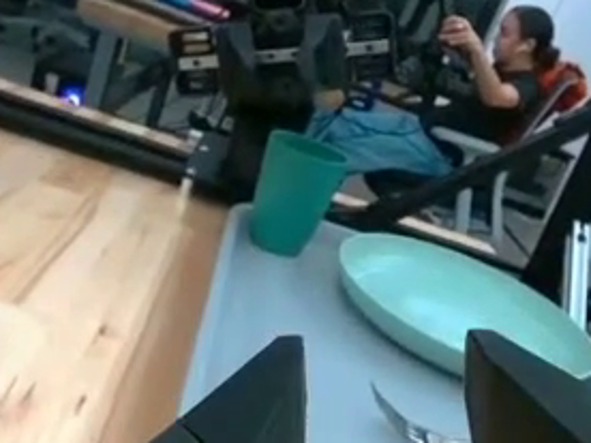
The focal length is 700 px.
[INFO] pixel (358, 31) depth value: 23 inches
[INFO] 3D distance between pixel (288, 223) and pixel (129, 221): 6 inches
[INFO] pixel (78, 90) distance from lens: 108 inches
